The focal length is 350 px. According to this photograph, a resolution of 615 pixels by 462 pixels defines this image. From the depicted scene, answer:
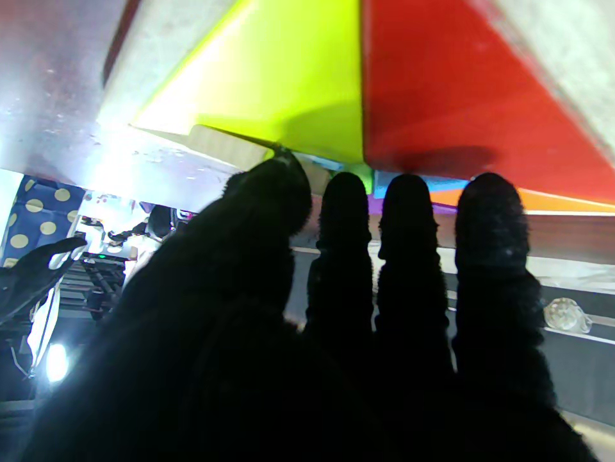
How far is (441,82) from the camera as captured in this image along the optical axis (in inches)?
2.74

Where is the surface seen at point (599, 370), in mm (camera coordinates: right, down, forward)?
(329, 157, 376)

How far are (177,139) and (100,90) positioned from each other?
28 millimetres

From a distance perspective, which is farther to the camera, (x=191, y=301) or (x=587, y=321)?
(x=587, y=321)

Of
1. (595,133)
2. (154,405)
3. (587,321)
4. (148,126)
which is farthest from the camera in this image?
(587,321)

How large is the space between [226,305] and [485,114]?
0.070 m

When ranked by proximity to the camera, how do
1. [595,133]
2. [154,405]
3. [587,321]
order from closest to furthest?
[154,405], [595,133], [587,321]

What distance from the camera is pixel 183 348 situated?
6.0cm

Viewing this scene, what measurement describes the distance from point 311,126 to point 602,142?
75 mm

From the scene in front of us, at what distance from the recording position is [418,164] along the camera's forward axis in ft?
0.379

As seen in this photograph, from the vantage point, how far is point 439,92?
7.3cm

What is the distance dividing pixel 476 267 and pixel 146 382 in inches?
3.27

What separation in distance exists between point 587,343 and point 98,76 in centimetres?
51.2

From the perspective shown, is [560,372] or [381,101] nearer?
[381,101]

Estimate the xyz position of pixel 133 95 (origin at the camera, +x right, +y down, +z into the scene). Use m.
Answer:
(-0.052, -0.040, 0.106)

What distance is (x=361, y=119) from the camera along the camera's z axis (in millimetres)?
94

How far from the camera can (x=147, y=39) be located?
0.078m

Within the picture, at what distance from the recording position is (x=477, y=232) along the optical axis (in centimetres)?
9.3

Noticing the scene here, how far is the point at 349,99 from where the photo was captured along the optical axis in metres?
0.085

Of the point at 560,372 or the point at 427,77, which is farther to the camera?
the point at 560,372

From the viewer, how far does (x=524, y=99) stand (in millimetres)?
70

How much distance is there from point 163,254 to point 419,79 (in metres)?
0.066

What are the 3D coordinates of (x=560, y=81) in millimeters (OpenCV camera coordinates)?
(48, -28, 63)
